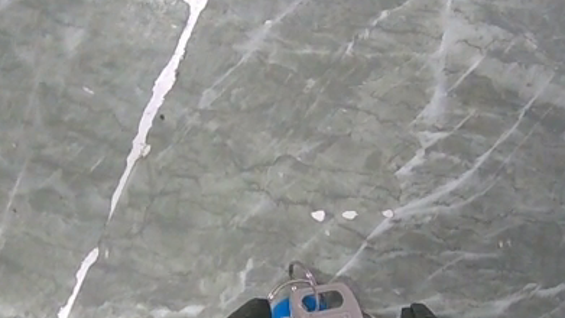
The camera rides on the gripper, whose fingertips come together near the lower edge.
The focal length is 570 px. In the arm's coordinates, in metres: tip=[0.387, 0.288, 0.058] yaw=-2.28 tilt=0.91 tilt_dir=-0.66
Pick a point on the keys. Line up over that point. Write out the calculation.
Keys: pixel (322, 315)
Going straight down, the gripper lands at: (357, 295)
Offset right in the picture ≈ -0.010 m
Offset up in the picture ≈ -0.006 m
Picture right, in the arm's axes = (cos(yaw), sin(yaw)) = (cos(-2.28), sin(-2.28)) = (-0.651, -0.759)
Picture up, in the arm's axes = (-sin(yaw), cos(yaw)) = (0.759, -0.651)
Move = offset right · picture right + offset up · picture up = -0.010 · (-0.651, -0.759) + (-0.006) · (0.759, -0.651) = (0.002, 0.011) m
New position = tip + move = (0.387, 0.288) + (0.002, 0.011) = (0.389, 0.299) m
Length of the move = √(0.002² + 0.011²) = 0.011 m
Already lined up (within 0.02 m)? 0.011 < 0.02, so yes
